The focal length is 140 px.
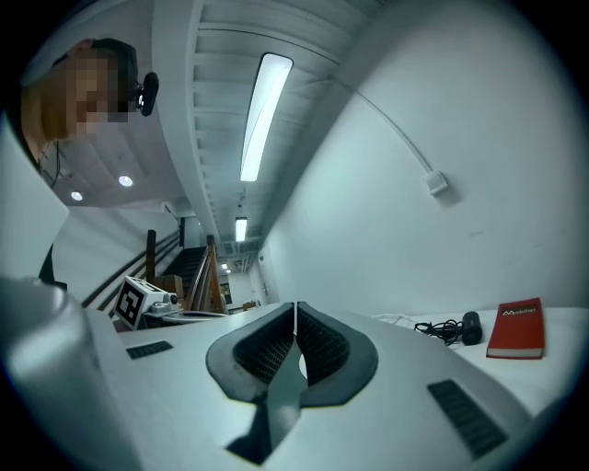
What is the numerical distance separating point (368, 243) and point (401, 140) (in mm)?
620

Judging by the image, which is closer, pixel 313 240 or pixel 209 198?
pixel 313 240

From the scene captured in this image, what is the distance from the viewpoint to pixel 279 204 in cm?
209.6

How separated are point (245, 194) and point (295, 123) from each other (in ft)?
4.027

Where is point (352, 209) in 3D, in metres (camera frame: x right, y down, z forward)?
(0.389, -0.168, 0.913)

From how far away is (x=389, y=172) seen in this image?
2.091 ft

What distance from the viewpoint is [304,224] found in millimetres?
1491

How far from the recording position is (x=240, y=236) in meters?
2.629

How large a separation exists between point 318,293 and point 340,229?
72.6 centimetres

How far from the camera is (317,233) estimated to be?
1.291 meters

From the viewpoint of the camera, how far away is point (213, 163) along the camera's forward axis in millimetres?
1345

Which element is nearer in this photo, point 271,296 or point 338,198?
point 338,198

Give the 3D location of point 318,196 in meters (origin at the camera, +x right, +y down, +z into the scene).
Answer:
(0.209, -0.336, 1.220)

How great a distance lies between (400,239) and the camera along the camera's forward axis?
63.0 centimetres

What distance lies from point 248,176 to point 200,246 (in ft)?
11.352

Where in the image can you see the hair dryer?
[471, 327]

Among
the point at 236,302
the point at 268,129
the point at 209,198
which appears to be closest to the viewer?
the point at 268,129

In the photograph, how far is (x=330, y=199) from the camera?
1.088 meters
